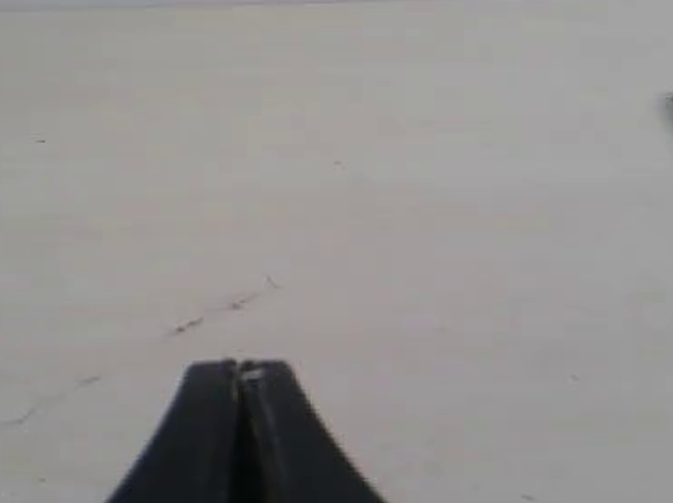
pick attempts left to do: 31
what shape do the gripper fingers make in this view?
together they look like a dark wedge that narrows toward a flat tip.
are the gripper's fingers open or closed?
closed, or very nearly
fingertips—the dark scratch seen at column 231, row 305 distance, in meters?
0.277
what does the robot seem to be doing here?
no clear task is visible, just the gripper over a mostly bare pale surface.
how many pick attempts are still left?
31 pick attempts
